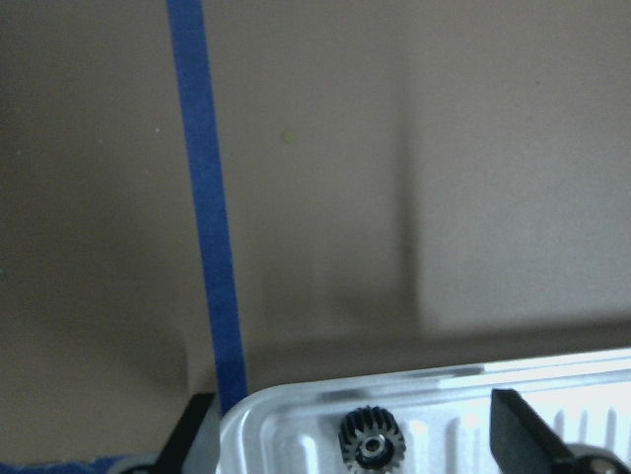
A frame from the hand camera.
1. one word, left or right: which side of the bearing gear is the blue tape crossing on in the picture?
left
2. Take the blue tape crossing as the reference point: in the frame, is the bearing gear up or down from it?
down
